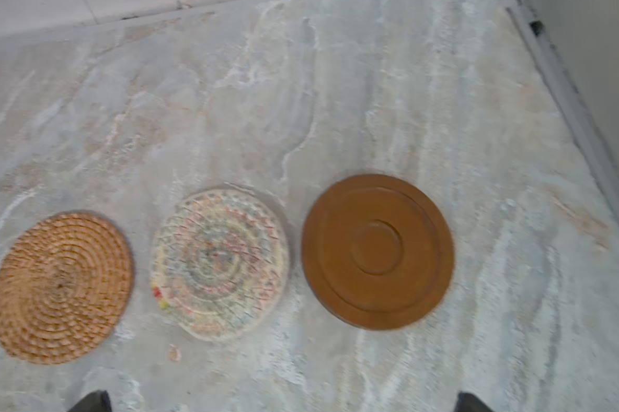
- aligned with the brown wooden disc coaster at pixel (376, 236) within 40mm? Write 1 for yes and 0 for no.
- 0
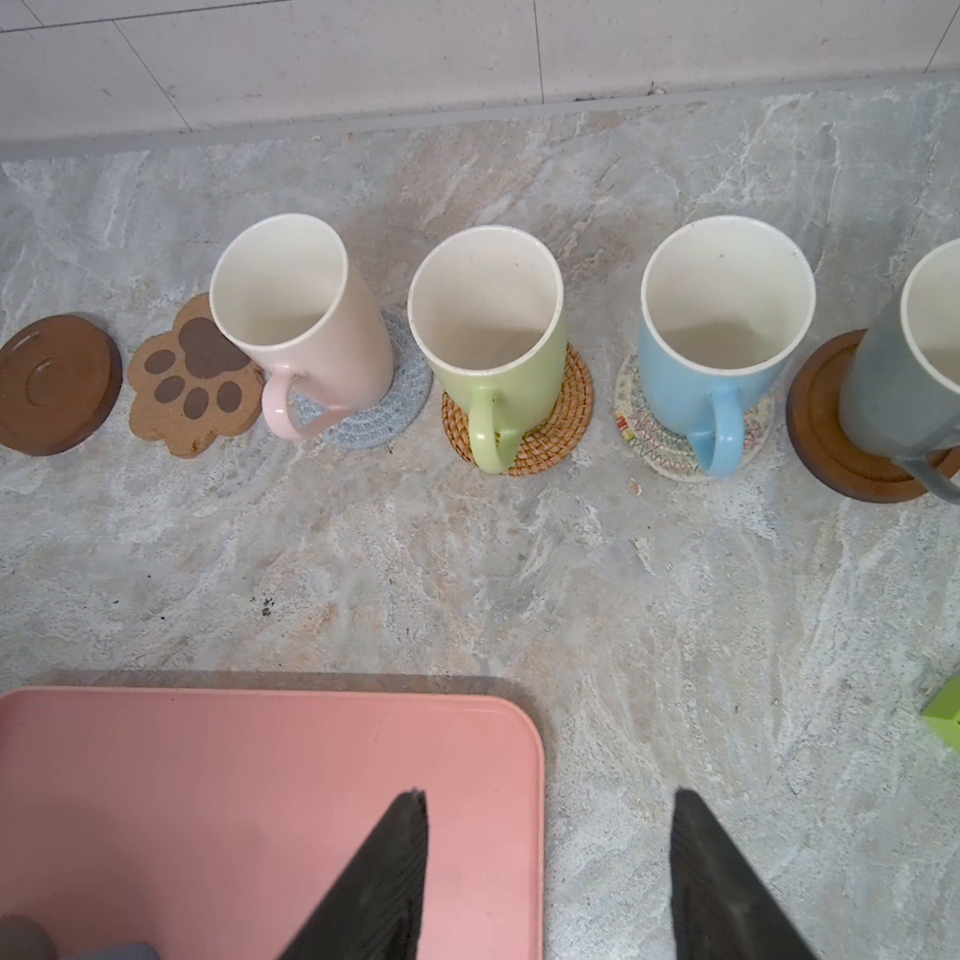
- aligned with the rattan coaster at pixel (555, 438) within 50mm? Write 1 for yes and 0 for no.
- 1
